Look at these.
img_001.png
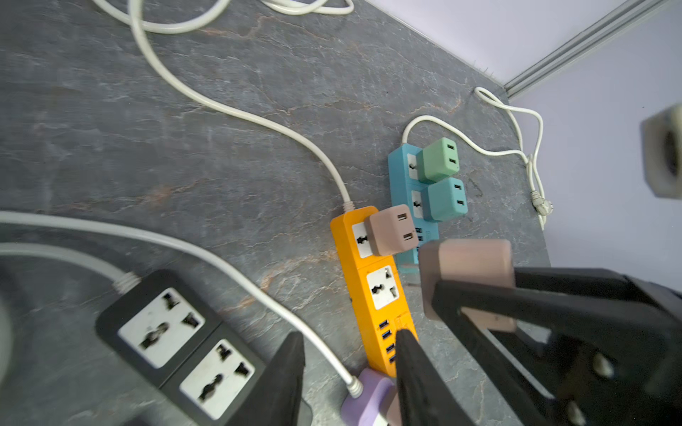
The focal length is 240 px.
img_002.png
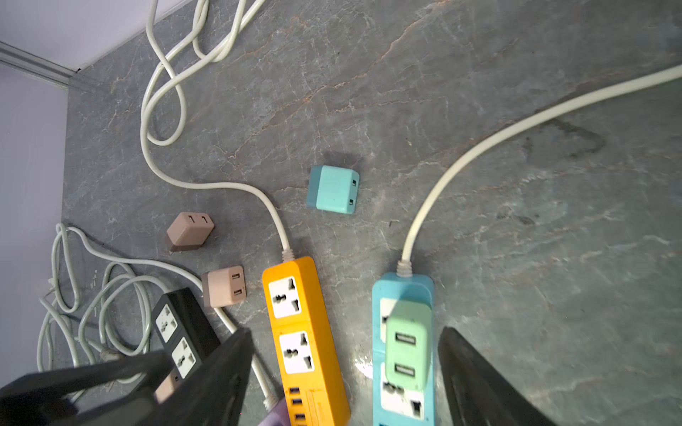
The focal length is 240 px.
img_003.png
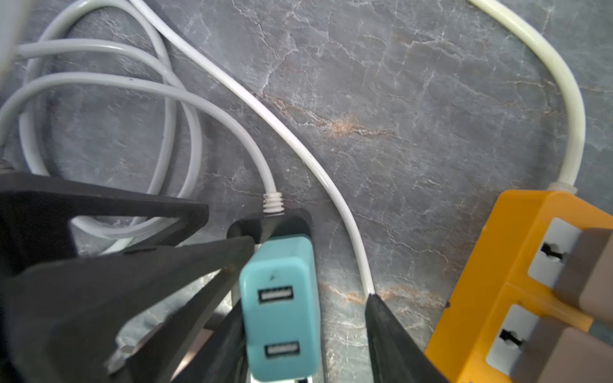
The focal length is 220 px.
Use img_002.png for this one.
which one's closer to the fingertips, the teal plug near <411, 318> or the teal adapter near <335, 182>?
teal plug
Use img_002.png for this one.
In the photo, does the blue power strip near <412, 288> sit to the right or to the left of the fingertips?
right
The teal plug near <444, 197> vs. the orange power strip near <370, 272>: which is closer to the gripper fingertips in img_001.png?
orange power strip
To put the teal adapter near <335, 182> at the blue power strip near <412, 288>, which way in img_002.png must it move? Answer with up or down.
down
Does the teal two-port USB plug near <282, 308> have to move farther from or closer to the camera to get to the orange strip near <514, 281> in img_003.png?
farther
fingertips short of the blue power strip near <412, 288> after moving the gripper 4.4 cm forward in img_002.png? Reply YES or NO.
YES
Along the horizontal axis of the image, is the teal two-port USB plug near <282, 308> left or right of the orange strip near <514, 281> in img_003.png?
left
